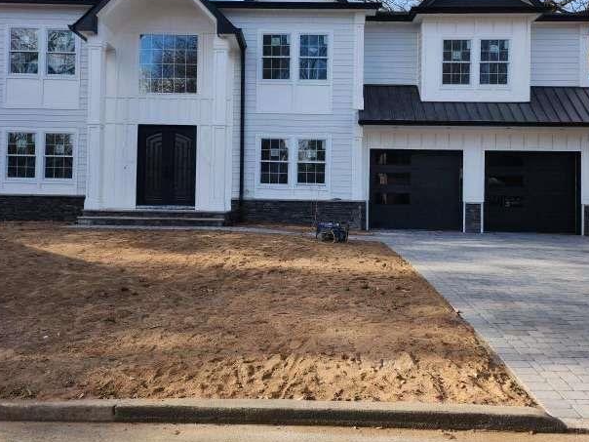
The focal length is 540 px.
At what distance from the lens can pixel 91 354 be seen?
5.18 meters

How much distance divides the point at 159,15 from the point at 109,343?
43.7ft

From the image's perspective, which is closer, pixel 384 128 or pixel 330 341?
pixel 330 341

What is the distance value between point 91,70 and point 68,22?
256cm

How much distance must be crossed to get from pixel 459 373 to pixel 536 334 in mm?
1602

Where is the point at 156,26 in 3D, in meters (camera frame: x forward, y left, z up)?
(16.25, 4.22, 5.94)

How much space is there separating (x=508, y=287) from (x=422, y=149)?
921 cm

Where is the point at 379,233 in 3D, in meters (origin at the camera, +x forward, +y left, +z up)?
(15.37, -2.45, -0.36)

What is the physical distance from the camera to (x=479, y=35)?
16.5m

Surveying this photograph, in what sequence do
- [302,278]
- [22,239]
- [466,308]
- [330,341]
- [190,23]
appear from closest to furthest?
1. [330,341]
2. [466,308]
3. [302,278]
4. [22,239]
5. [190,23]

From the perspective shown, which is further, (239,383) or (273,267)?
(273,267)

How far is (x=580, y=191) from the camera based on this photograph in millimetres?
16426

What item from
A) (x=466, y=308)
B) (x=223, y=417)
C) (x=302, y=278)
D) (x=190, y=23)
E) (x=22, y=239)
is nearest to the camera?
(x=223, y=417)

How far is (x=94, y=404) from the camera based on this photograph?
4.21m

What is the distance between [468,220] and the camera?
1667 cm

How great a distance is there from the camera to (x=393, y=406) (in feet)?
13.6

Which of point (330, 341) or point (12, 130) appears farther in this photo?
point (12, 130)

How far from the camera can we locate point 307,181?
1677 cm

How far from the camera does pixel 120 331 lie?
19.0 feet

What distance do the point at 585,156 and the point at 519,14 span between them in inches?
190

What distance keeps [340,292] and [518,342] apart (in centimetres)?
249

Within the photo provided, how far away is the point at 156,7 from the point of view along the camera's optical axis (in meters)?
16.1

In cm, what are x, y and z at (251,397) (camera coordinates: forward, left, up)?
(433, 34, -140)
